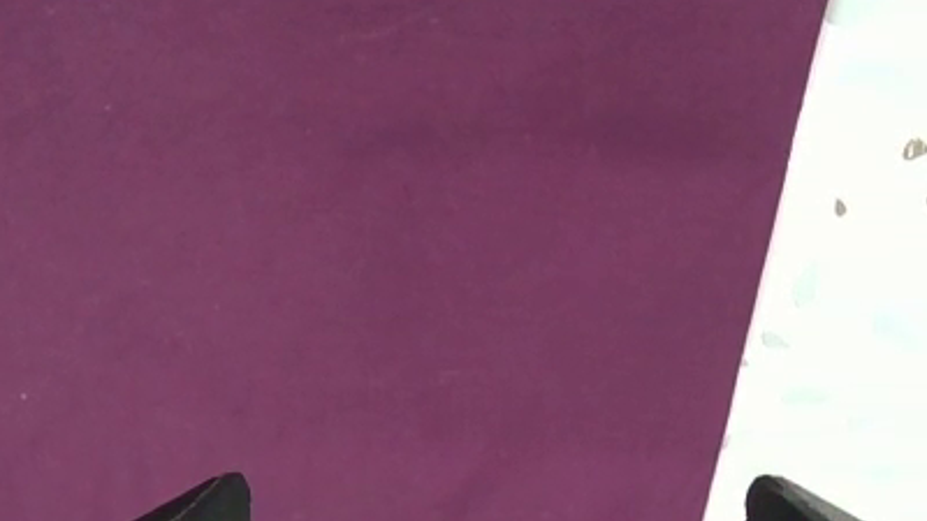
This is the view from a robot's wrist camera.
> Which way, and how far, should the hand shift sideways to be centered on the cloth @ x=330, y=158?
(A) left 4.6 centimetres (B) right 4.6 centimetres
A
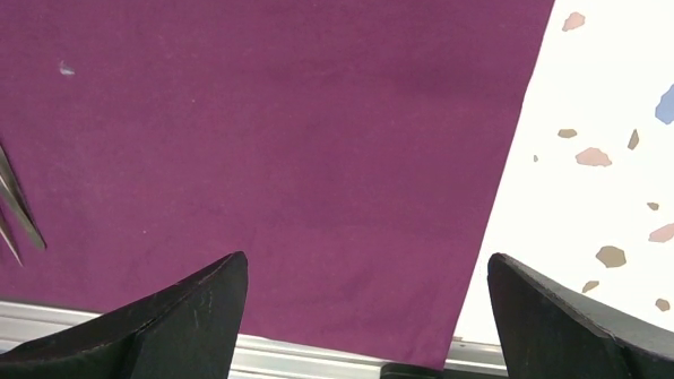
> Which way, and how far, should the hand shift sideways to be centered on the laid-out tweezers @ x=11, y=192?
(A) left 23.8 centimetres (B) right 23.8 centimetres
A
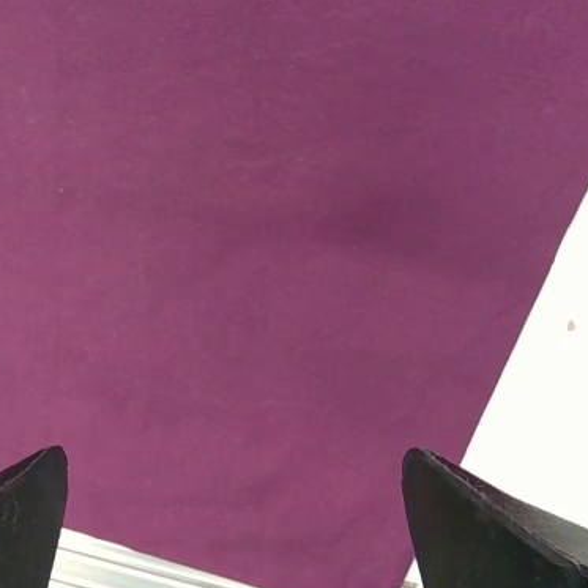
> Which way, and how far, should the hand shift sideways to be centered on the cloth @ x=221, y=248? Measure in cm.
left 0.6 centimetres
